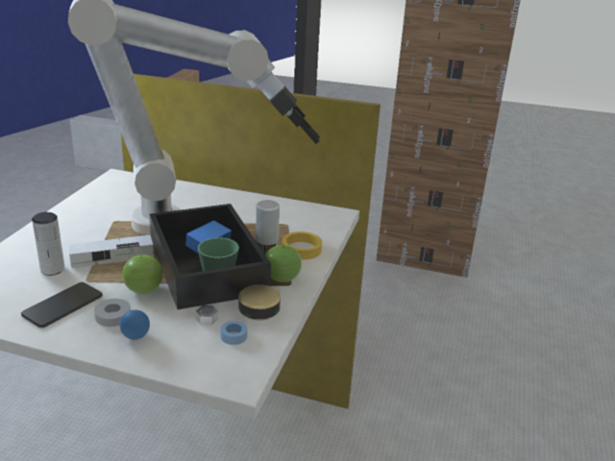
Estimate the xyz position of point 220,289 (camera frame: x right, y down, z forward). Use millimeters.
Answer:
(-178, 121, 1336)

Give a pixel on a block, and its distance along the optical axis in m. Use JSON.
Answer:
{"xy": [207, 234], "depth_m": 1.469}

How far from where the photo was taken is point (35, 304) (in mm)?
1294

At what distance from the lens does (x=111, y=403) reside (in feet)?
7.081

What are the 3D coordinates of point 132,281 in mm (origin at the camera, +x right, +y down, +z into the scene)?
(-358, 105, 1321)

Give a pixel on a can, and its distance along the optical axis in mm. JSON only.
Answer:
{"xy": [267, 224], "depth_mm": 1461}

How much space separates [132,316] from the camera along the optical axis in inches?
47.25

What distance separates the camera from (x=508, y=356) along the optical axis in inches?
98.64

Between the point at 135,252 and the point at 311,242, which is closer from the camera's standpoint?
the point at 135,252

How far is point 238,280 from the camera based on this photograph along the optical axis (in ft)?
4.406

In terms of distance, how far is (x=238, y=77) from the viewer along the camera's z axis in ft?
5.017

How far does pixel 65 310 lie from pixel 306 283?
0.503m

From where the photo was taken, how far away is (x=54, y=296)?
1.324 m

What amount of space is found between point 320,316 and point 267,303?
0.792 m

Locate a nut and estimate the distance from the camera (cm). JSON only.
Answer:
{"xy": [207, 315], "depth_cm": 127.4}

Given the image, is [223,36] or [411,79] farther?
[411,79]

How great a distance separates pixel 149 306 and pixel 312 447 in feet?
3.125

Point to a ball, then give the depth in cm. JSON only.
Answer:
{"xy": [135, 325], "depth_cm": 119.5}

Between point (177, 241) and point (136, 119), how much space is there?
30.3 centimetres

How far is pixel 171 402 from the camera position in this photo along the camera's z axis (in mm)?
2180

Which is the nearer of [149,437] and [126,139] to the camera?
[126,139]
